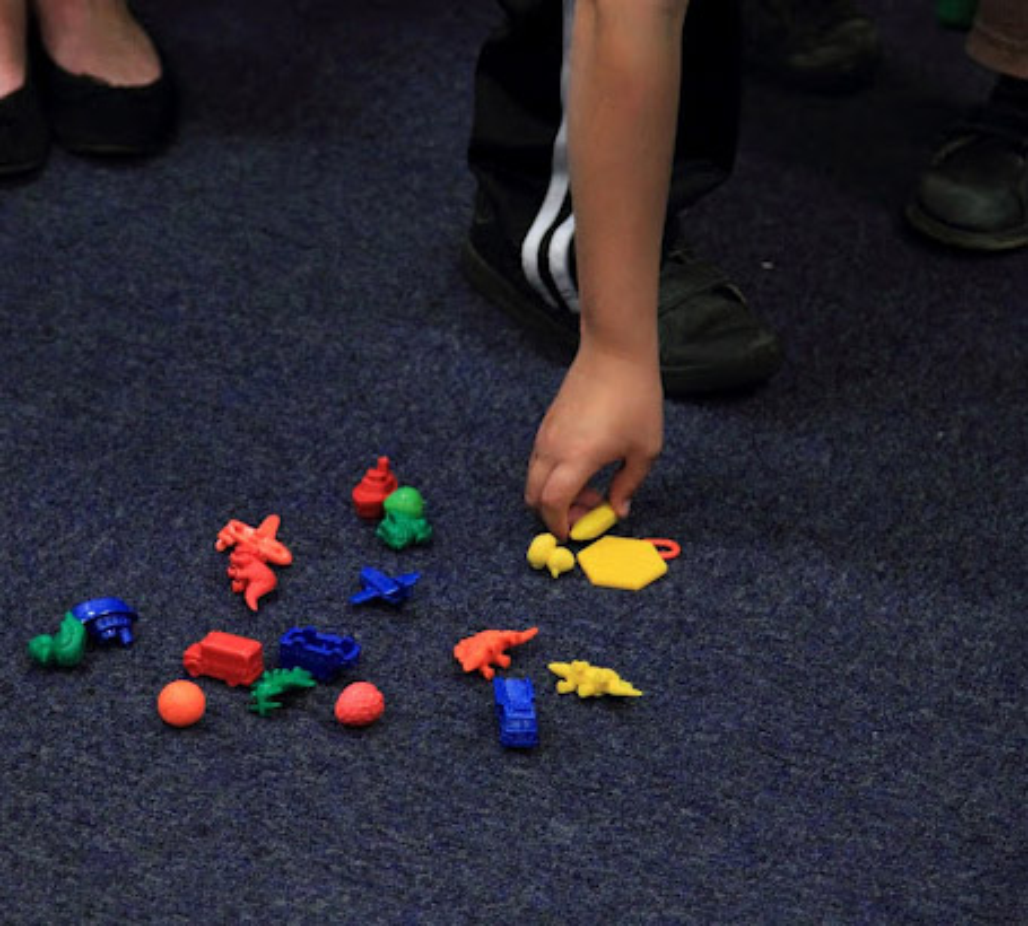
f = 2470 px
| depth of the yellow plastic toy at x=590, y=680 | 132 centimeters. |
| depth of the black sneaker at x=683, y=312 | 158 centimeters. |
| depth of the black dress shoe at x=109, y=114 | 179 centimeters. |
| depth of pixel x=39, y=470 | 147 centimeters. |
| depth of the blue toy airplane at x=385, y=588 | 137 centimeters. |
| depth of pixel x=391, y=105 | 190 centimeters. |
